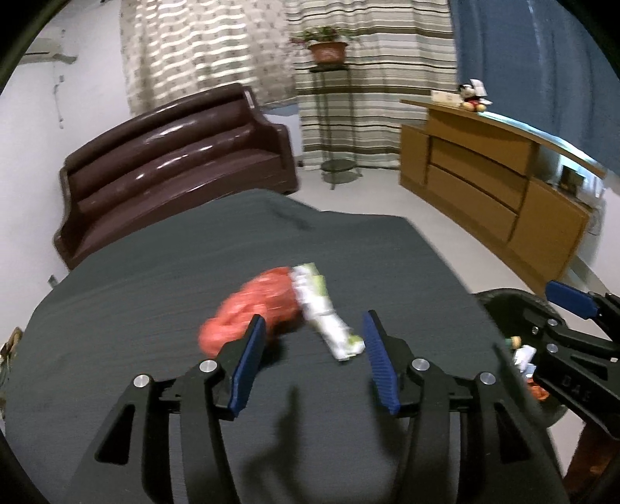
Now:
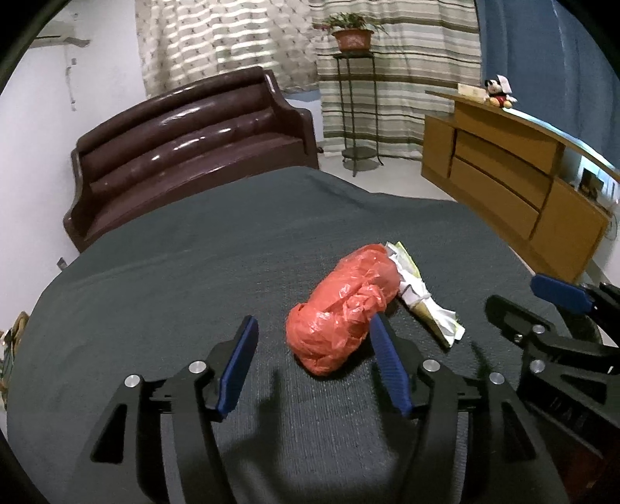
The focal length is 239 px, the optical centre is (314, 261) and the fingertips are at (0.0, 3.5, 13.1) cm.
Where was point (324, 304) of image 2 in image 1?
[221, 320]
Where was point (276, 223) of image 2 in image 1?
[221, 247]
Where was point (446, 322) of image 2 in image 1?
[343, 337]
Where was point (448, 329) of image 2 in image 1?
[343, 344]
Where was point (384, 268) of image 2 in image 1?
[282, 289]
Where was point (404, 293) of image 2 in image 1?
[303, 310]
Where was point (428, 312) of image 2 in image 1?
[323, 328]
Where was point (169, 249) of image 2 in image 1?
[138, 269]
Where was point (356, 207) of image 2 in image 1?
[296, 228]
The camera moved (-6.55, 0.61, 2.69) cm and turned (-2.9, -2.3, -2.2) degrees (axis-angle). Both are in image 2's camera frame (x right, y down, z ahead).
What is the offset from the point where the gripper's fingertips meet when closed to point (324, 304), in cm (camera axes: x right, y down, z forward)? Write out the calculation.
In image 1: (221, 320)
Lens distortion: too large to triangulate
Estimated depth ~ 13.5 cm
Right of the camera = (x - centre x) * depth / focal length = (324 - 314) * 13.5 / 239 = 0.6 cm
Down from the camera = (y - centre y) * depth / focal length = (304 - 261) * 13.5 / 239 = 2.4 cm
Offset = (right, down, depth) - fingertips = (0.6, 2.4, 13.5) - (0.0, 3.5, 13.1) = (0.6, -1.1, 0.4) cm
Is that point where the fingertips would close? maybe
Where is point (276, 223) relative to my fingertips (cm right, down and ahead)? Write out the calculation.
In image 1: (221, 247)
Lens distortion: too large to triangulate
Estimated depth ~ 28.5 cm
Right of the camera = (x - centre x) * depth / focal length = (276 - 314) * 28.5 / 239 = -4.5 cm
Down from the camera = (y - centre y) * depth / focal length = (223 - 261) * 28.5 / 239 = -4.5 cm
Offset = (right, down, depth) - fingertips = (-4.5, -4.5, 28.5) - (0.0, 3.5, 13.1) = (-4.5, -8.0, 15.4) cm
Is that point where the fingertips would close? no
